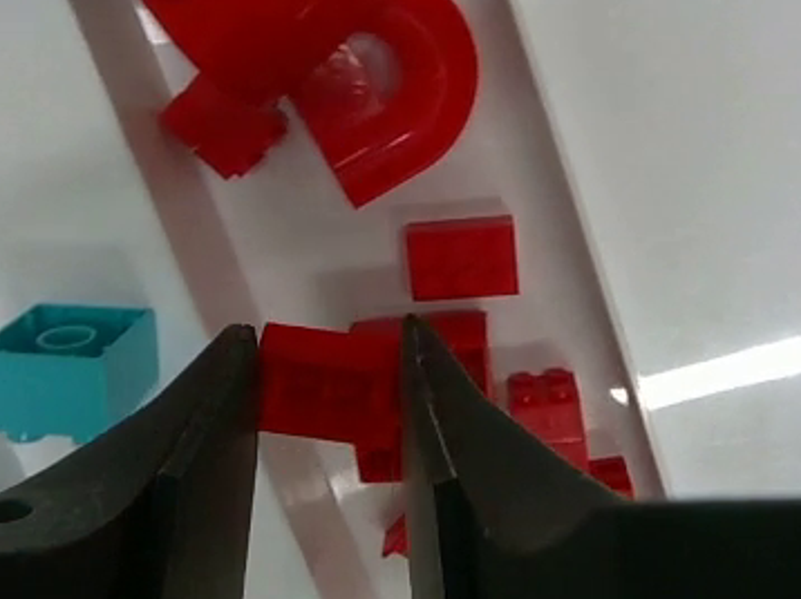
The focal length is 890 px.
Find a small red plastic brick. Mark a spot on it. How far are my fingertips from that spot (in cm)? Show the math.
Where the fingertips would meet: at (331, 340), depth ~ 14.9 cm
Small red plastic brick: at (459, 258), depth ~ 19.2 cm
Forward = object depth - fingertip depth = 19.2 - 14.9 = 4.3 cm
Right of the fingertips ~ 2.6 cm
Down from the fingertips ~ -1.2 cm
Total distance = sqrt(forward**2 + right**2 + down**2) = sqrt(4.3**2 + 2.6**2 + (-1.2)**2) = 5.2 cm
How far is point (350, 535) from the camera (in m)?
0.23
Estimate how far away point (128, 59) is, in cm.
19.0
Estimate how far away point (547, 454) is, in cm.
8.9
